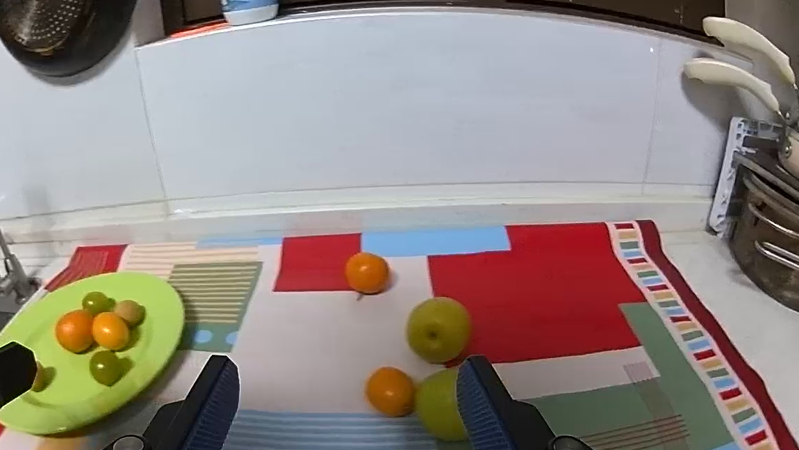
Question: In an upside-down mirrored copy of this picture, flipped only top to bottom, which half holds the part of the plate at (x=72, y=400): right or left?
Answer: left

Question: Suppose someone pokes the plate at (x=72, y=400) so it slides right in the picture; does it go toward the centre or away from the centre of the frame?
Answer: toward the centre

